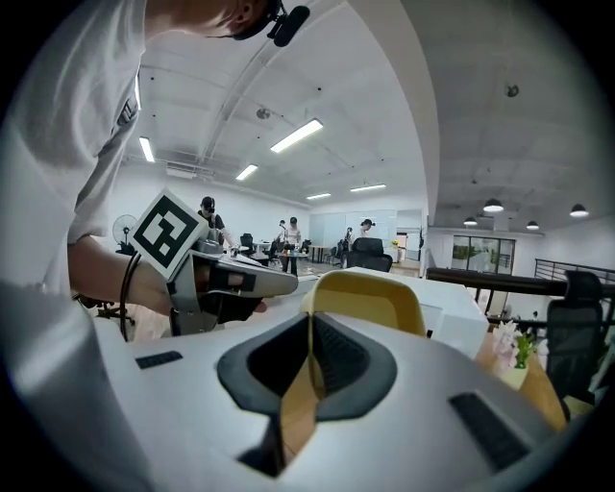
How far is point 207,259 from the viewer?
0.431ft

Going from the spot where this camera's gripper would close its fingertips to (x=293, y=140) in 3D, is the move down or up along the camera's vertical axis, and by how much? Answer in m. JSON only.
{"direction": "up", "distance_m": 1.794}

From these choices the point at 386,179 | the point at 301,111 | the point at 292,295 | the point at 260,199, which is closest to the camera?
the point at 292,295

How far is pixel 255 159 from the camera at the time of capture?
4336 mm

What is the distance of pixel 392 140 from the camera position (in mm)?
2841

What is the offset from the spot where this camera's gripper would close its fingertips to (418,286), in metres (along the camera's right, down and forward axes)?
(0.328, 0.082, 0.262)

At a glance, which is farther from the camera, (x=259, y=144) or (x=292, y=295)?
(x=259, y=144)

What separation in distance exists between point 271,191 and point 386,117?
4804 millimetres

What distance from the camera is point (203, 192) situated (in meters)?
4.307

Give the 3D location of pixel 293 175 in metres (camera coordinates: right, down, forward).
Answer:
(-0.733, -2.699, 5.546)

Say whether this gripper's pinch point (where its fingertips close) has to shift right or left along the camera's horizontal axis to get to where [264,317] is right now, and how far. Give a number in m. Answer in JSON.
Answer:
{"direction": "left", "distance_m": 0.111}

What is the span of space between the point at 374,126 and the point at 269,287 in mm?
3748

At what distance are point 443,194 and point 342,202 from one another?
155.14 inches

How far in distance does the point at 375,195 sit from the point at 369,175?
2.587ft

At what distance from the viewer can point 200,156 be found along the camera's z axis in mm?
3358

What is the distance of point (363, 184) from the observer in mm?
5398

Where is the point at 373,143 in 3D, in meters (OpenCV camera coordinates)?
(1.575, -2.514, 3.129)

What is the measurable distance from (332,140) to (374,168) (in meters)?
1.934

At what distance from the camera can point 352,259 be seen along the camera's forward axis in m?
1.595

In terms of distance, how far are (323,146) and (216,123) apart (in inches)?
99.55

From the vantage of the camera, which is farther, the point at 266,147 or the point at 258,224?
the point at 258,224

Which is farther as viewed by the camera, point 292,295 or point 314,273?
point 314,273

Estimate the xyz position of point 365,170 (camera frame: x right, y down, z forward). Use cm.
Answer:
(188.6, -249.7, 460.5)

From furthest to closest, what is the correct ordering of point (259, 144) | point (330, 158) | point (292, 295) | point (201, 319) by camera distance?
point (330, 158) > point (259, 144) > point (292, 295) > point (201, 319)

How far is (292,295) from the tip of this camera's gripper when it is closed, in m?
0.290

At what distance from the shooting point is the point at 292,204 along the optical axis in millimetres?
6776

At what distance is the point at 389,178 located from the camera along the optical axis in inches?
185.21
